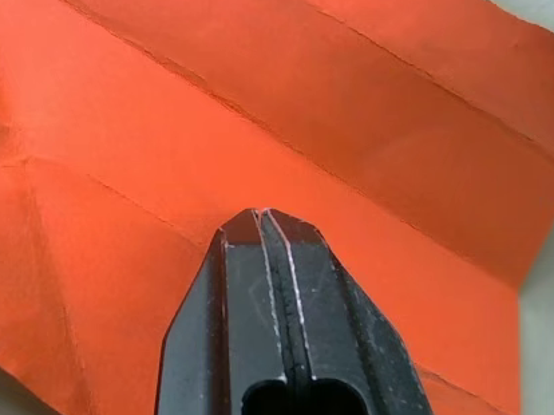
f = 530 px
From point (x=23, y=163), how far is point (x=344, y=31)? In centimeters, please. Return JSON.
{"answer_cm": 8.3}
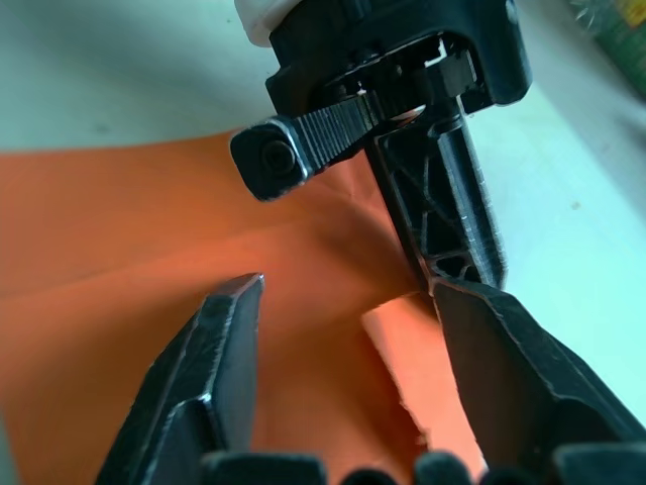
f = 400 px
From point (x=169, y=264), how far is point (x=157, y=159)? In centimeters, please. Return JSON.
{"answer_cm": 3.8}
